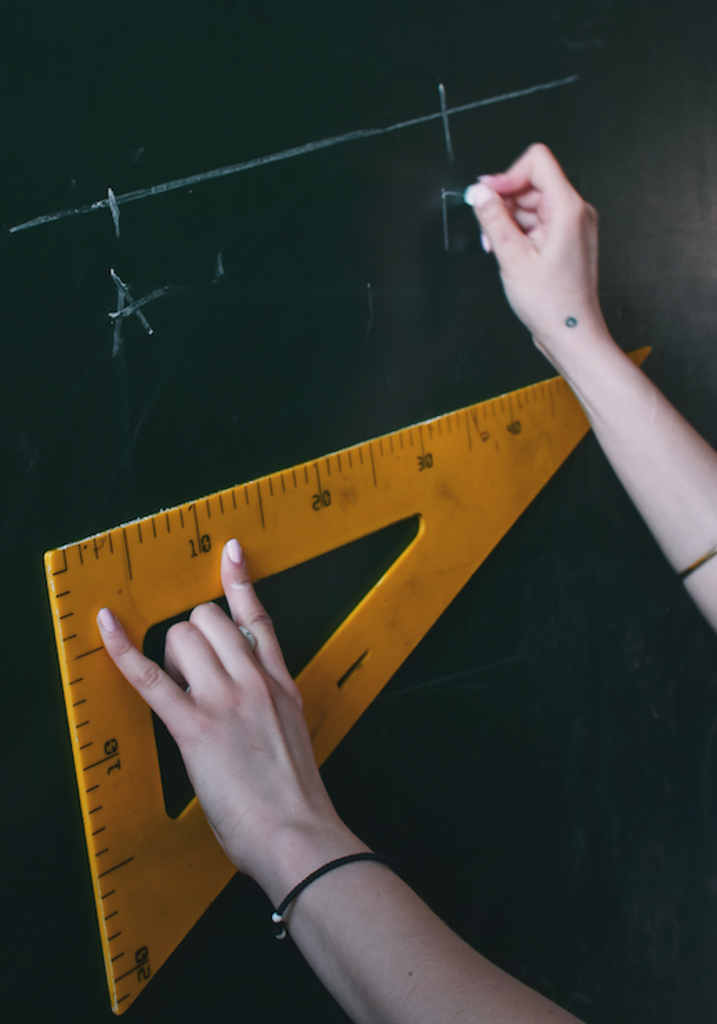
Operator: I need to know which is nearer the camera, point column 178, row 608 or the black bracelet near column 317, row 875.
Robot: the black bracelet near column 317, row 875
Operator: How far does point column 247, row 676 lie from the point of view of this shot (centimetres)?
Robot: approximately 39.4 cm
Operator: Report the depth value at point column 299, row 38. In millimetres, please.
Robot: approximately 488 mm
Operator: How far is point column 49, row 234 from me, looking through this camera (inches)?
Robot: approximately 16.8 in
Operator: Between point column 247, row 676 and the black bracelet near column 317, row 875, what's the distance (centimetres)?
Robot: approximately 10.3 cm
